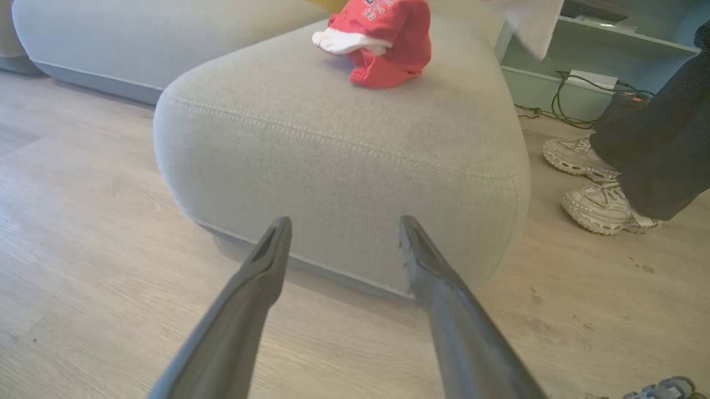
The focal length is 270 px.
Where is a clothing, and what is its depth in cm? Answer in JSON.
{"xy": [388, 21], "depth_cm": 33.0}
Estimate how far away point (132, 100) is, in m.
1.040
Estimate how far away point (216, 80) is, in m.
0.391
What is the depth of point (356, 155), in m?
0.325
